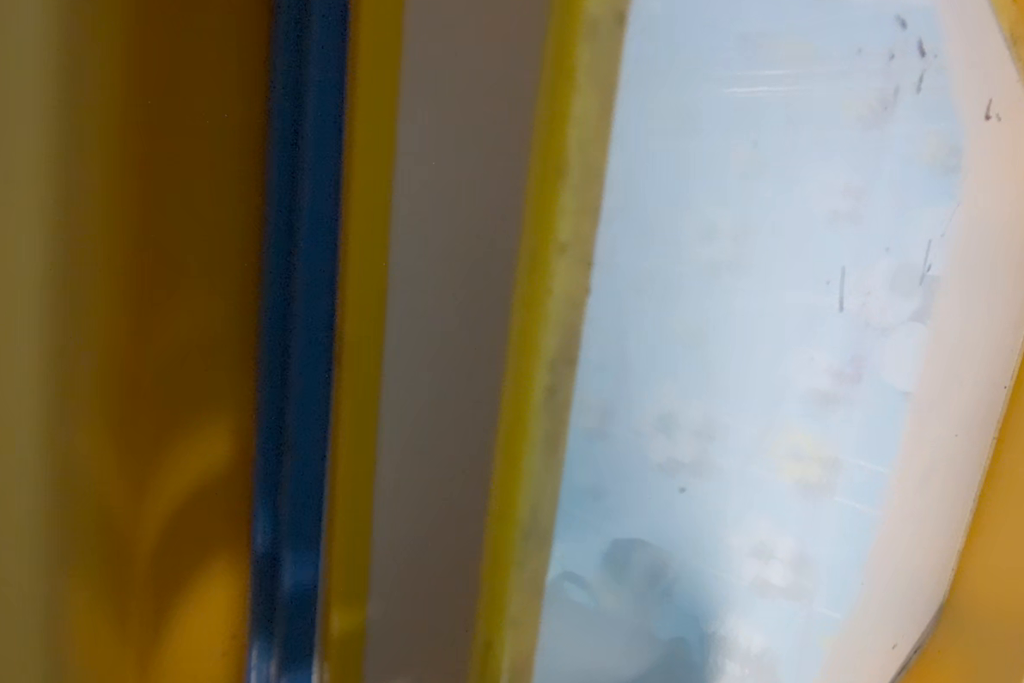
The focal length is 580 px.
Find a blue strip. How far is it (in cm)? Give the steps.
Location: (310, 302)
Edges: (256, 434), (328, 438)
Apparent size = sqrt((328 - 256)^2 + (438 - 434)^2) = 72 px
True size ≈ 1.1 cm
Depth = focal length * true size / apparent size = 580 * 1.1 / 72 = 8.9 cm
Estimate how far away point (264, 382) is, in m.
0.09
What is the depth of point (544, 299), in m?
0.06
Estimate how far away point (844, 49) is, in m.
0.09
